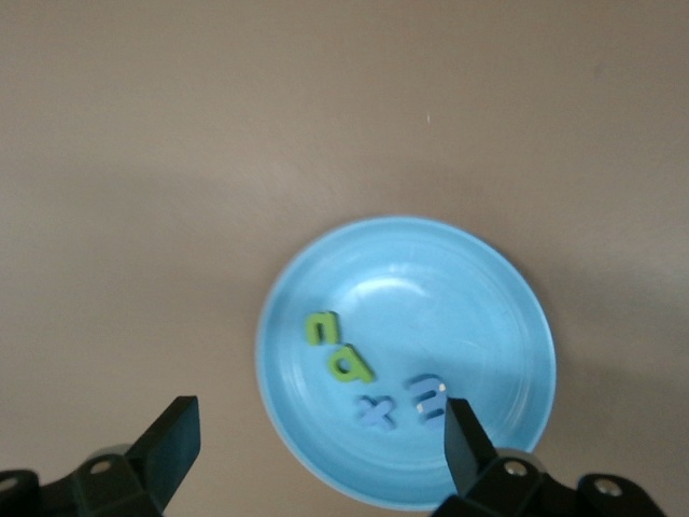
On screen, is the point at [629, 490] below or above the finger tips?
below
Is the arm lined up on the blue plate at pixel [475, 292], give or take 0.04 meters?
no
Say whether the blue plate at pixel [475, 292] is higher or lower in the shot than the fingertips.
higher
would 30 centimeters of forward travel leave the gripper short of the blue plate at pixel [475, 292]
no
